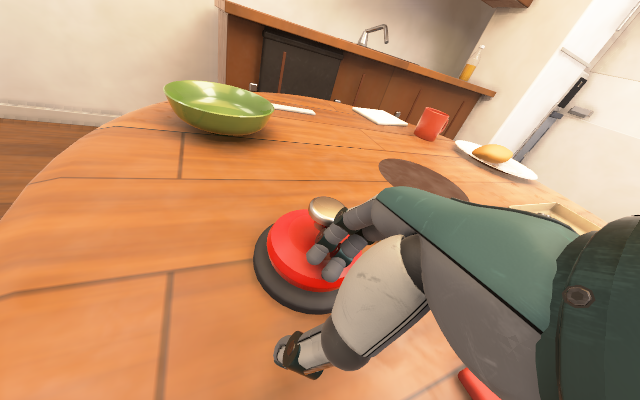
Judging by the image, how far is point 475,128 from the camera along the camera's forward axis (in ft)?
6.287

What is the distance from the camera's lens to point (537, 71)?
5.104 ft

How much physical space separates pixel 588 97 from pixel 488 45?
879 millimetres

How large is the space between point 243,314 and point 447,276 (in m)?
0.167

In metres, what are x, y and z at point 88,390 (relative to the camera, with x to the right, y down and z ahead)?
(-0.128, 0.105, 0.127)

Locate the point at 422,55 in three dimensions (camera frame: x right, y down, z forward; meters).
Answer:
(1.013, -1.428, 2.277)

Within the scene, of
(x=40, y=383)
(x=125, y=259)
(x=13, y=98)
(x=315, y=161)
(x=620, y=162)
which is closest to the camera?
(x=40, y=383)

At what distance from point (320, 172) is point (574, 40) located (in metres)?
2.149

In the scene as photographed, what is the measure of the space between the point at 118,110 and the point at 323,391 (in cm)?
222.5

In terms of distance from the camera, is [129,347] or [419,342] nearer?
[129,347]

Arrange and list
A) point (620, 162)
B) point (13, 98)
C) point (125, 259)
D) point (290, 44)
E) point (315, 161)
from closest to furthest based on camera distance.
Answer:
1. point (125, 259)
2. point (315, 161)
3. point (290, 44)
4. point (13, 98)
5. point (620, 162)

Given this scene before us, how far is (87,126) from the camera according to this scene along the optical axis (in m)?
1.614

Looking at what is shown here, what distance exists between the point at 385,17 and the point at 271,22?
143.8 centimetres

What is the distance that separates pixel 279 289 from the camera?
0.193 meters

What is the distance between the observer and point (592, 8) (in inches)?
53.07

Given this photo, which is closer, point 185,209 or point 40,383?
point 40,383

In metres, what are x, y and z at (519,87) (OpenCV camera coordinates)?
(1.425, -0.804, 1.646)

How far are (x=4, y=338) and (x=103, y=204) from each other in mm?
124

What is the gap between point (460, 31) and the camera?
2270mm

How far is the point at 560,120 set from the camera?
6.383 ft

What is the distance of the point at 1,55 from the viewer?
4.283ft

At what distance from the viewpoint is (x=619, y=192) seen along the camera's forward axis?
1.681 metres

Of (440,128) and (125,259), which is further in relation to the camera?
(440,128)
